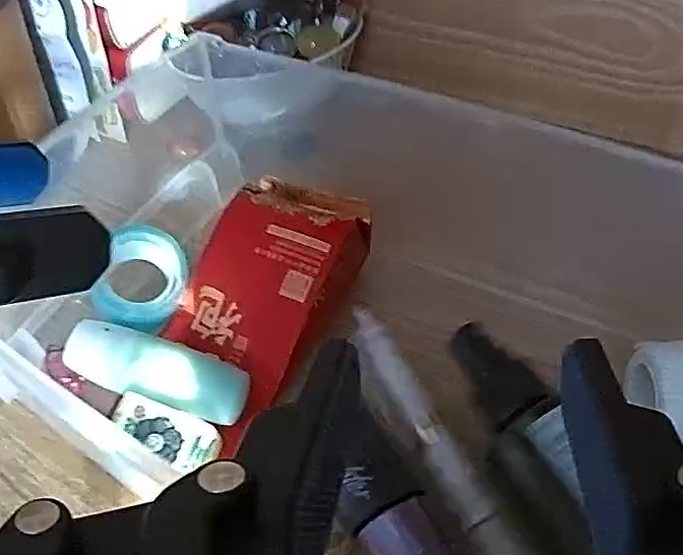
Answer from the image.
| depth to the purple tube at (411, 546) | 16.0 cm. |
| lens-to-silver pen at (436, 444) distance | 17.9 cm. |
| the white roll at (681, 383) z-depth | 16.7 cm. |
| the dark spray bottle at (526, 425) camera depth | 17.1 cm. |
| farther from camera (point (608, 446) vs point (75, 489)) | Point (75, 489). |
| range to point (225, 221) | 24.9 cm. |
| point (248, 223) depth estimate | 24.4 cm. |
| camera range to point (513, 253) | 24.3 cm. |
